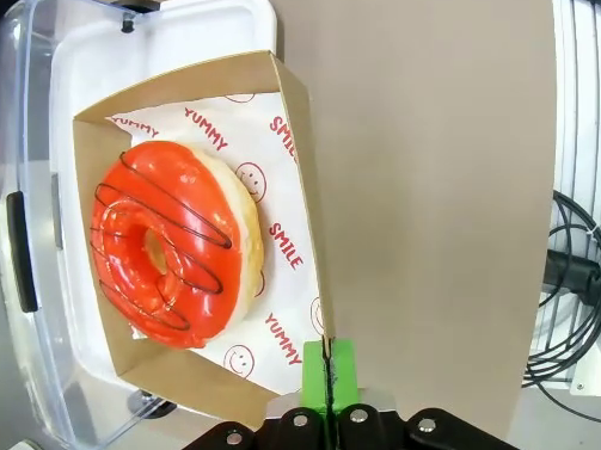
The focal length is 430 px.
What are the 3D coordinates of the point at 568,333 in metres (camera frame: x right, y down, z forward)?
(0.334, 0.135, 0.457)

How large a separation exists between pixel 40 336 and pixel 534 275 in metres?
0.44

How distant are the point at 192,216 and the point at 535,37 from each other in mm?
335

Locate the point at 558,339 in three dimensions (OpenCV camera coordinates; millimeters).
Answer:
(324, 143, 463)

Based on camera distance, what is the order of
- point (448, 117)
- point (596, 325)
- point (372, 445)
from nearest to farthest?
point (372, 445), point (448, 117), point (596, 325)

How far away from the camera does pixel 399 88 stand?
363mm

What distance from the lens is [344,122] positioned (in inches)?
15.11

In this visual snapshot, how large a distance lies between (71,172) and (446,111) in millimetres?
442

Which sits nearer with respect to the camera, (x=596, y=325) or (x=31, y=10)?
(x=31, y=10)

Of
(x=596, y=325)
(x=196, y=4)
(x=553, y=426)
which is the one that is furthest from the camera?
(x=553, y=426)

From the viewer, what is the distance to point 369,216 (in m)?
0.39

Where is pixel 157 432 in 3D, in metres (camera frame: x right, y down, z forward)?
(-0.206, 0.292, 0.541)

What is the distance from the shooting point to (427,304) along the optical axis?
0.39 metres

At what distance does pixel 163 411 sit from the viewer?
0.46 meters

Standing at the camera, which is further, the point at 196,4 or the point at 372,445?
the point at 196,4

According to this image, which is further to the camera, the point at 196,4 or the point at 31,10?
the point at 196,4

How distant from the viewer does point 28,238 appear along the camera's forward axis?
0.937 ft

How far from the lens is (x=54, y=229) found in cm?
49.6

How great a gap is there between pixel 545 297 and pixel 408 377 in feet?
0.66

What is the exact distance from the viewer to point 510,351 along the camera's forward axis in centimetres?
37.0

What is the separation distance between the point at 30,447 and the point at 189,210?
3.18m

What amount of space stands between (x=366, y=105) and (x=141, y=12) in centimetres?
24.6

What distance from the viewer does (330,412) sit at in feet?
0.37
